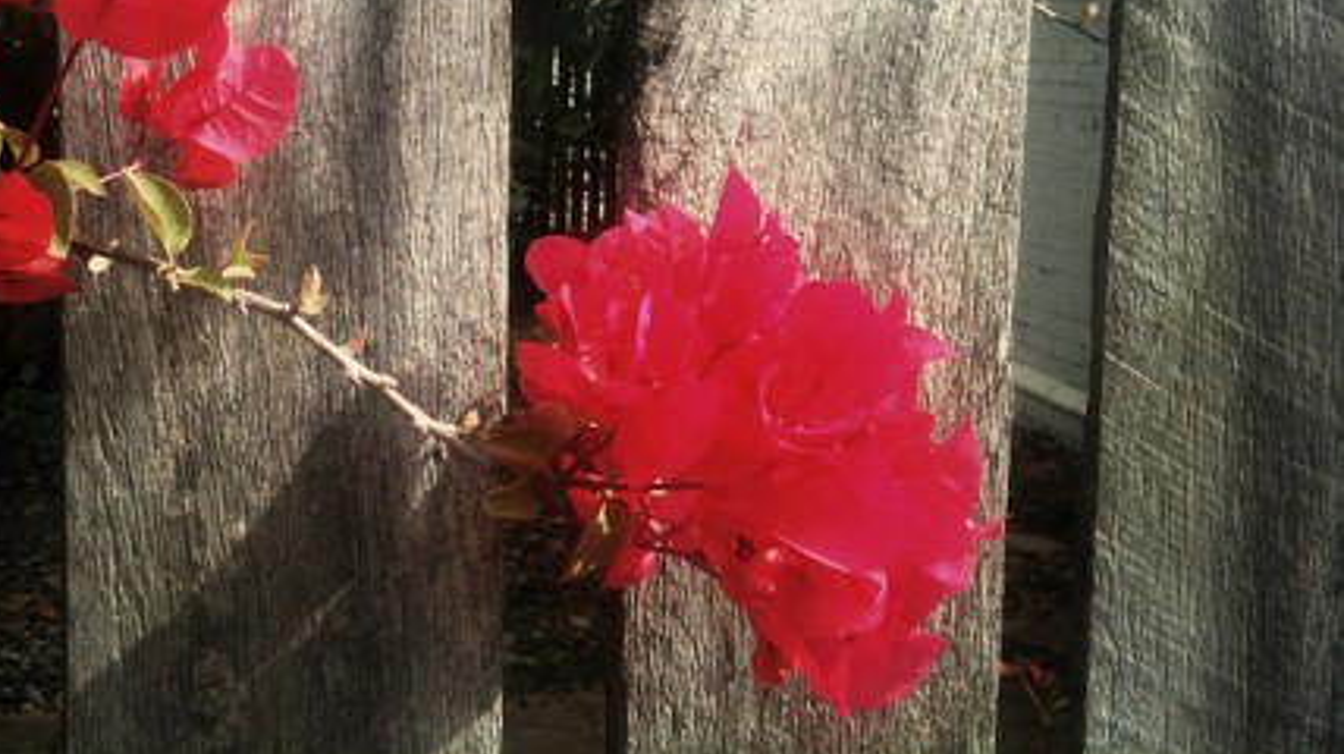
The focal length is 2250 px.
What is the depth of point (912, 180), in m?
0.58
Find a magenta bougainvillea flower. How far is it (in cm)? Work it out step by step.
Position in the image: (758, 438)
Endpoints: (557, 237), (940, 651)
Apparent size = √((940 − 557)² + (651 − 237)²) = 564 px
Real size ≈ 12.8 cm
Depth = focal length × real size / apparent size = 2250 × 12.8 / 564 = 51.1 cm
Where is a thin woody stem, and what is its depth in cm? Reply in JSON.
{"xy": [237, 300], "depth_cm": 52.7}
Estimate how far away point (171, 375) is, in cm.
54.9
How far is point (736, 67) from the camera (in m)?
0.57
